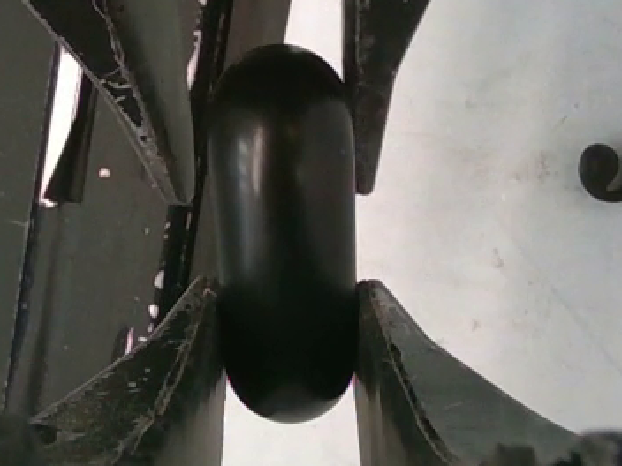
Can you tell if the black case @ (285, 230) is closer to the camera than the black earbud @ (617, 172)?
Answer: yes
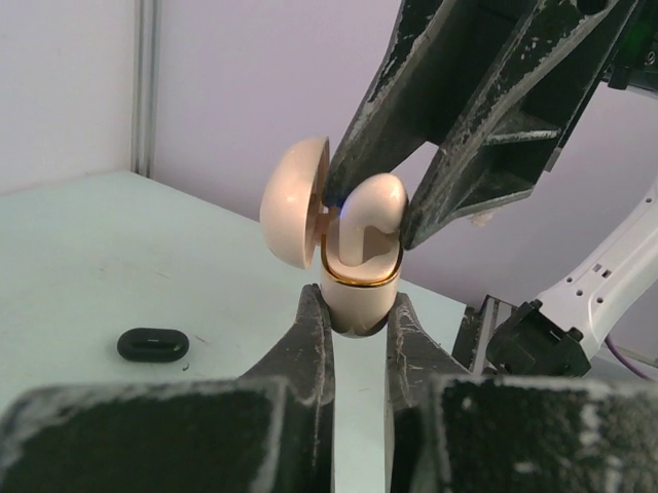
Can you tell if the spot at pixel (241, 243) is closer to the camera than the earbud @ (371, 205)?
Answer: no
